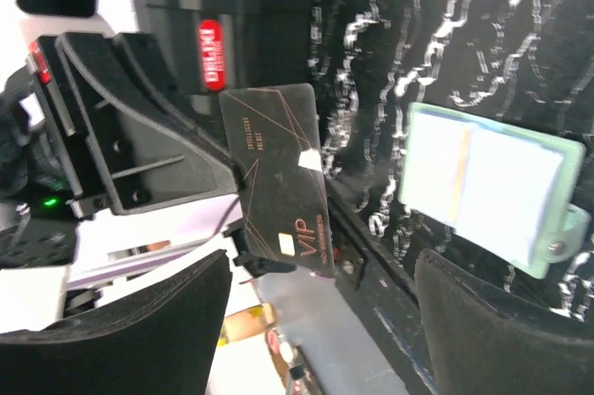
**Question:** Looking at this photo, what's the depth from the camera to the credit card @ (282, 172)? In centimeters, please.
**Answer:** 16.2 cm

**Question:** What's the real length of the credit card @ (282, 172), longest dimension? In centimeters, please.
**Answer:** 7.9 cm

